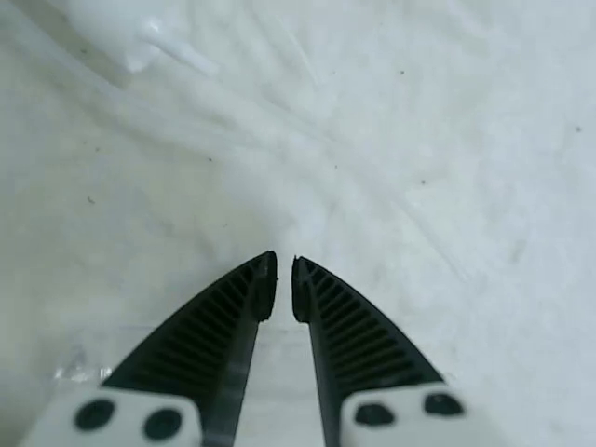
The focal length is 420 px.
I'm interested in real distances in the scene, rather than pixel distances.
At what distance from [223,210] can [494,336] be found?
0.123 metres

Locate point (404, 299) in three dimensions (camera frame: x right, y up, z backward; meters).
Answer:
(0.039, -0.030, -0.167)

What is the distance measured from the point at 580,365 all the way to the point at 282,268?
14.3 centimetres

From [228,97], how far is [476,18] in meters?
0.100

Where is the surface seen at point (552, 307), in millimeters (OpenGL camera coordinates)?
(106, -36, -180)

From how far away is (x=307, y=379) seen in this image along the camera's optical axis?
162 millimetres

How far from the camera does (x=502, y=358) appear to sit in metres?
0.177

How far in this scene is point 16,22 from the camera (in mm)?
132

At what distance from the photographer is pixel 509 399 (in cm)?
18.1

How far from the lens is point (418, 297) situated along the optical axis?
0.550 feet

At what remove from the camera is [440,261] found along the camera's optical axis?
16.7 cm

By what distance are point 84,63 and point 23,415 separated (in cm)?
12.4

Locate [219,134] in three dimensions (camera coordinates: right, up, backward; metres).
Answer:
(-0.030, 0.031, -0.147)

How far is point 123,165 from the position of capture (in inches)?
5.69

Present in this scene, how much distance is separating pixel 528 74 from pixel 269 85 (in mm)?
104

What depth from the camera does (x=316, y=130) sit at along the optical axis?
0.153m

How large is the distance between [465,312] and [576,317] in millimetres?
55

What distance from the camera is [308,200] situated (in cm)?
15.4

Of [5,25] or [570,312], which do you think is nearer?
[5,25]
